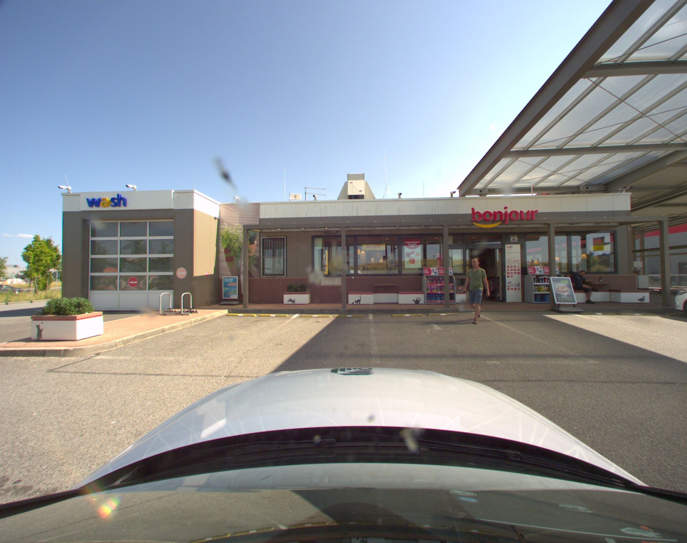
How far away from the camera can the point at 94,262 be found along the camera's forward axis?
10.7 meters

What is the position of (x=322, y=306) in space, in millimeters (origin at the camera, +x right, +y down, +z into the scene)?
(-965, 1353, 9526)

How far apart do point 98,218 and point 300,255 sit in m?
7.68

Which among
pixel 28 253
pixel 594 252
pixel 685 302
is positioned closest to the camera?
pixel 685 302

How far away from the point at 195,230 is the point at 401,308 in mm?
8169

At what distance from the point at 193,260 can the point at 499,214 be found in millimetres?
12267

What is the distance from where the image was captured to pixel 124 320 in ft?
23.6

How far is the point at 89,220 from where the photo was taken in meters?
9.84

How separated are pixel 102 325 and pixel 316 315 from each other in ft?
17.0

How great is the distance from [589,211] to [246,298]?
46.3ft

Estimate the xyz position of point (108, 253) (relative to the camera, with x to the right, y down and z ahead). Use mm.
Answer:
(-10727, -720, 11477)

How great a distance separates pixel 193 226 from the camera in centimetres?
956

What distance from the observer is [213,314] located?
27.3 ft

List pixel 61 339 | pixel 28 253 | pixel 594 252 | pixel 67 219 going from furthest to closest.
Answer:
pixel 28 253 > pixel 594 252 > pixel 67 219 > pixel 61 339

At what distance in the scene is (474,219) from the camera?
909 cm

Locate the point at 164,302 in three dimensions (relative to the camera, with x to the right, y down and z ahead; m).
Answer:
(-7.06, 1.24, 9.85)

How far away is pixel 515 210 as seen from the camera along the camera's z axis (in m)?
10.7

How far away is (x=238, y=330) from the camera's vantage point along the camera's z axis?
6.61 metres

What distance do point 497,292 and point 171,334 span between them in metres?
11.5

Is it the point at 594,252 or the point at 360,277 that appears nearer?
the point at 360,277

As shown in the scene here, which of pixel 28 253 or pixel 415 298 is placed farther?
pixel 28 253

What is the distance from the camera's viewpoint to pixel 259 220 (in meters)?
11.2

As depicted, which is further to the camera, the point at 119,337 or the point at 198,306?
the point at 198,306
